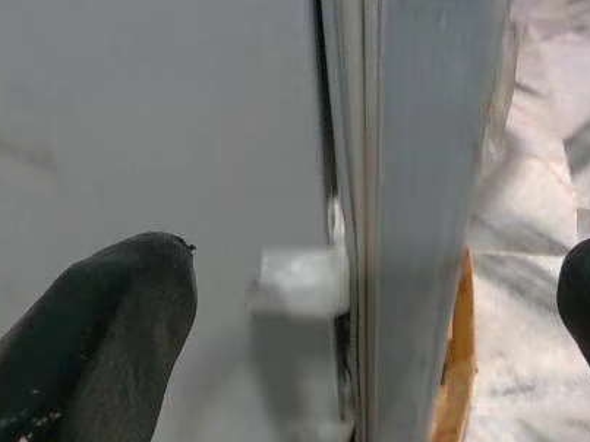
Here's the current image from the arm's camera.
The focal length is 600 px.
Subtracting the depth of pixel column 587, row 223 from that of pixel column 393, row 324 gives -83.0 cm.
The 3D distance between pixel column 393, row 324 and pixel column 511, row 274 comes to 83.4 cm.
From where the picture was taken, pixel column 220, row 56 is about 13.7 cm away.
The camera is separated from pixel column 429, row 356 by 23.0 cm.
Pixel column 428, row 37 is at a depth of 12.6 cm.
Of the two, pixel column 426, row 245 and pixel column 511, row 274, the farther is pixel column 511, row 274.
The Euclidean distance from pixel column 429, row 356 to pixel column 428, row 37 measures 14.1 cm.
